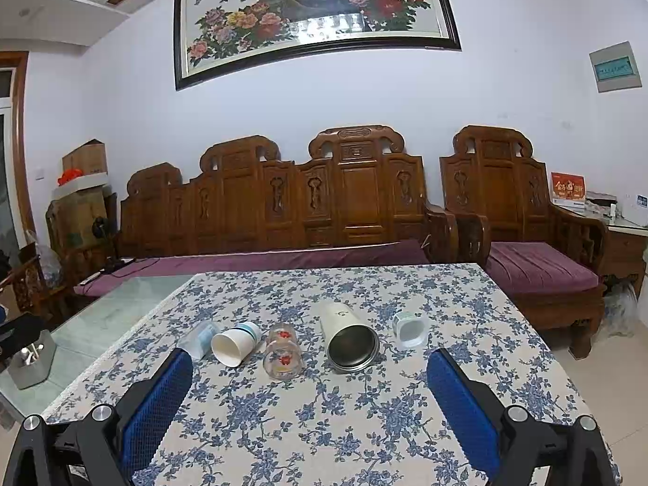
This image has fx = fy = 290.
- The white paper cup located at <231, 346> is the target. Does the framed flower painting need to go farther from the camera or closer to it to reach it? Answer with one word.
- Closer.
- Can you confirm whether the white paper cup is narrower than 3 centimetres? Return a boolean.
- False
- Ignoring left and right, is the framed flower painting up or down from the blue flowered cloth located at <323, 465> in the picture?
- Up.
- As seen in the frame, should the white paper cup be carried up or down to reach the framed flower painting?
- Up.
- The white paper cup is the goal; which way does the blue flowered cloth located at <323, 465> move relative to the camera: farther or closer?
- Farther.
